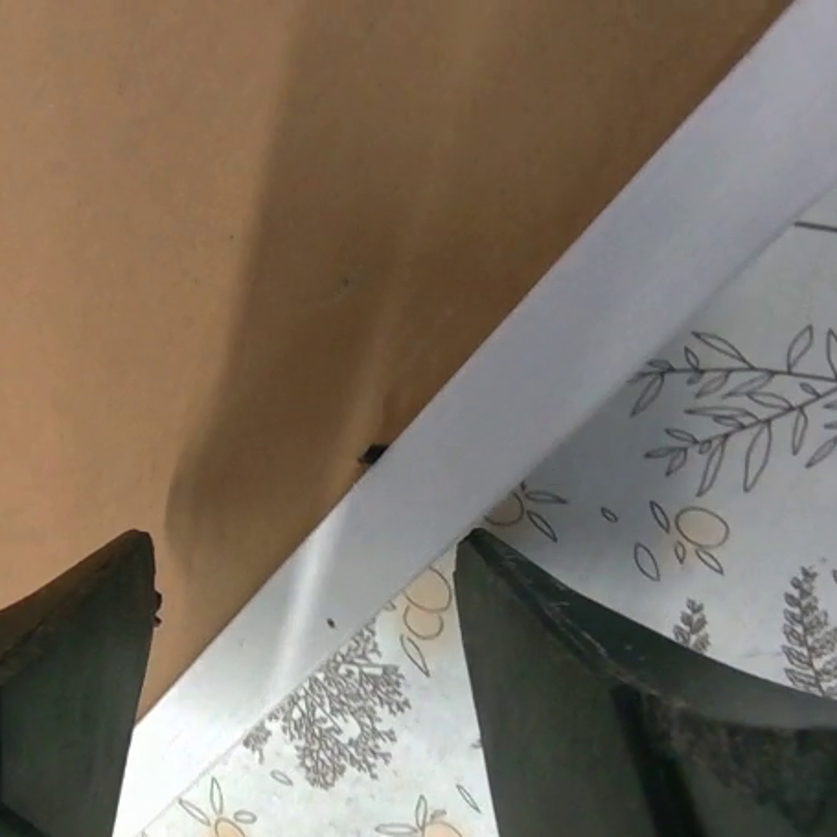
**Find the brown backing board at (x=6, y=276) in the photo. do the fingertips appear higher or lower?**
Lower.

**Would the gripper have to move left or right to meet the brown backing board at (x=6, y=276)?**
Left.

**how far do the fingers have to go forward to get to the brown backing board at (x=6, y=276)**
~0.057 meters.

